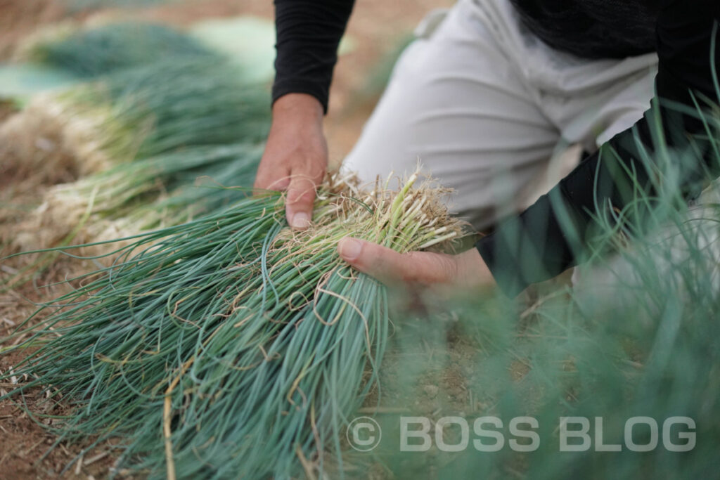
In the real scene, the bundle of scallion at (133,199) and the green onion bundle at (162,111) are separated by 18.3 centimetres, point to point.
